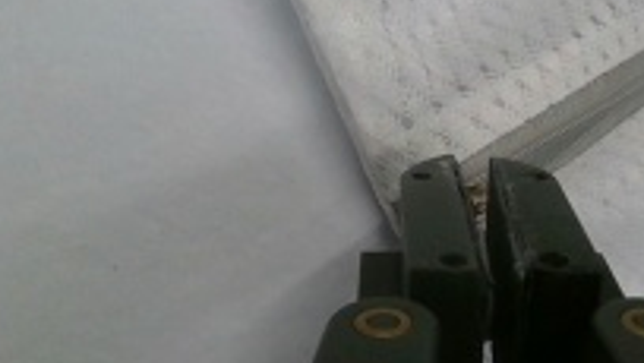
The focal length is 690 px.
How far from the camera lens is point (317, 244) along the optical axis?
0.122 meters

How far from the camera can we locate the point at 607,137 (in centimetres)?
14.5

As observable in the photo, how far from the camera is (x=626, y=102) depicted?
0.153 metres

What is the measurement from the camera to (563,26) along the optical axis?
0.490 ft

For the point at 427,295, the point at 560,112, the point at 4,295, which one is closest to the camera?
the point at 427,295

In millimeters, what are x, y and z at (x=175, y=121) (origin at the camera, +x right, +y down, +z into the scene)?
(-24, -10, 117)

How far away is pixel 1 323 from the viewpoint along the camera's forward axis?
4.06 inches

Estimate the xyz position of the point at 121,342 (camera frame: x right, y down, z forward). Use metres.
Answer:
(-0.030, 0.025, 0.108)

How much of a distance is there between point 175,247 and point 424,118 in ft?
0.156

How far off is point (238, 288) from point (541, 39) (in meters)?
0.083

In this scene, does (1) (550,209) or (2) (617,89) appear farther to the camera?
(2) (617,89)

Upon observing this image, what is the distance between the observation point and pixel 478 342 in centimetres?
7.9

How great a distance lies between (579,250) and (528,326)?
1.1 centimetres

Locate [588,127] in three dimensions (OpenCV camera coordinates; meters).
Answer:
(0.058, -0.012, 0.144)

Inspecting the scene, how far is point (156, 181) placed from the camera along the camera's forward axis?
114 mm

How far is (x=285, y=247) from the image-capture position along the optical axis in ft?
0.392

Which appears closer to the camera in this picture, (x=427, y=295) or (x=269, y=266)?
(x=427, y=295)

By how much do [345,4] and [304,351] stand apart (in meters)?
0.064

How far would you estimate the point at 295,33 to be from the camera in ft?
0.420

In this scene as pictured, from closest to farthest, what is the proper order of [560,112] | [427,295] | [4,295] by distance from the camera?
[427,295]
[4,295]
[560,112]

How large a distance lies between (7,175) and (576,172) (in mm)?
103

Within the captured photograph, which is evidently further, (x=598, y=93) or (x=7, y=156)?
(x=598, y=93)

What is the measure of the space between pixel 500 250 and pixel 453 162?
0.023 metres
